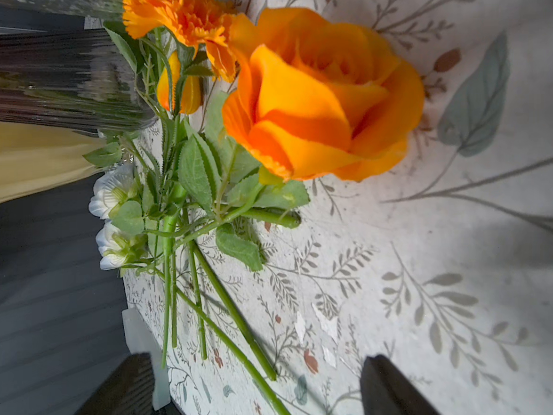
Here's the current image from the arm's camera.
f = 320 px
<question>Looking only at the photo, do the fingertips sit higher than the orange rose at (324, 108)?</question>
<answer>no</answer>
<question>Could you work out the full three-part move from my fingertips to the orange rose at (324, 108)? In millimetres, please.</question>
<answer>18mm right, 67mm up and 29mm forward</answer>
